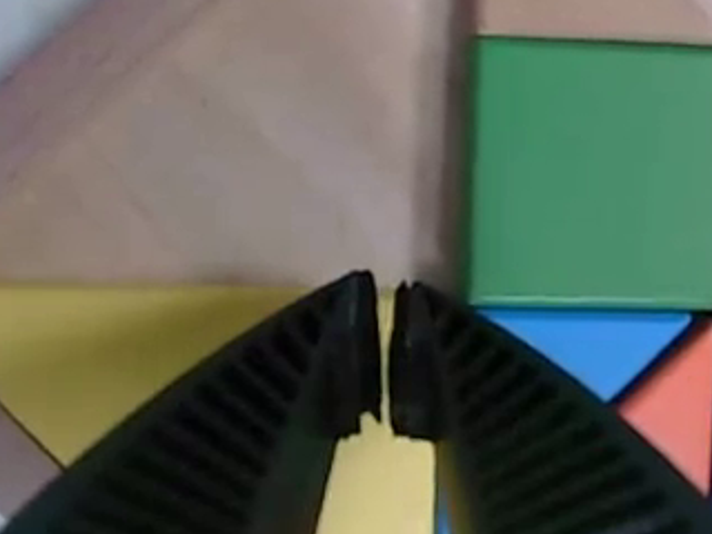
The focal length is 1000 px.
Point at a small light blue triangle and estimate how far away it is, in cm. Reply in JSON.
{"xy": [592, 345], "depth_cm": 13.3}
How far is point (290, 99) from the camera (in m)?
0.135
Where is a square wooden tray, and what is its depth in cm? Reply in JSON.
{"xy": [250, 105], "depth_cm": 13.4}
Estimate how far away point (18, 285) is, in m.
0.131
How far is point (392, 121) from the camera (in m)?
0.136
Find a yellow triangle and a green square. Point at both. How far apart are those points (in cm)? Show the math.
Yellow triangle: at (94, 350), depth ≈ 13.2 cm
Green square: at (601, 174), depth ≈ 13.2 cm
Gap in the image plane ≈ 7.0 cm
Depth gap = 13.2 − 13.2 = 0.0 cm
Total distance = √(gap in the image plane² + depth gap²) = √(7.0² + 0.0²) = 7.0 cm
